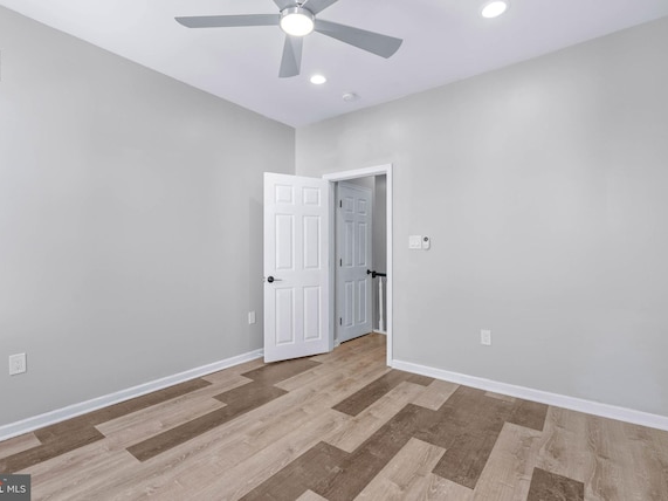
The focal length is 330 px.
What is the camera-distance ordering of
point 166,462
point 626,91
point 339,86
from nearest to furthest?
point 166,462 → point 626,91 → point 339,86

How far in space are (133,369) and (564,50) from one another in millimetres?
4368

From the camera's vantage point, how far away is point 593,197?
8.44 feet

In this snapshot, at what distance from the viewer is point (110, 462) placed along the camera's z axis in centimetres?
189

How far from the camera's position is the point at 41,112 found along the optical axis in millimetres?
2264

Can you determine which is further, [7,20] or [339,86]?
[339,86]

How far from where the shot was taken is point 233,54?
266 cm

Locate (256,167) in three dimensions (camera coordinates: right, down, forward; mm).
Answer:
(-892, -951, 3770)

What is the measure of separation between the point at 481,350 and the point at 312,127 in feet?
10.3

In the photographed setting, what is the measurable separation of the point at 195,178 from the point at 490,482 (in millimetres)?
3242

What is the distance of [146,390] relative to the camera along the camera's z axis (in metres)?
2.82

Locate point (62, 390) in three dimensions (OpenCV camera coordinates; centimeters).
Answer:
(-199, 102, 236)

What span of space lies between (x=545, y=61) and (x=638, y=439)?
2.83 meters

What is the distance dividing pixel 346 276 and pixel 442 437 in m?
2.48

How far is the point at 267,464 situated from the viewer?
1900 mm

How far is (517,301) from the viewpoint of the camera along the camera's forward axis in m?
2.86

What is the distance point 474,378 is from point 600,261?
1395 mm

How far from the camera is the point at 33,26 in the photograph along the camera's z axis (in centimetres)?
222

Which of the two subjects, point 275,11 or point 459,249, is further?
point 459,249

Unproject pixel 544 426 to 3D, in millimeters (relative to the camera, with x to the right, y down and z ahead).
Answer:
(1467, 1228, 2355)

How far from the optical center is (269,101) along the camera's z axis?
11.4 ft

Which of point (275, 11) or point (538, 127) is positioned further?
point (538, 127)

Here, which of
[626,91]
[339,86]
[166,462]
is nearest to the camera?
[166,462]
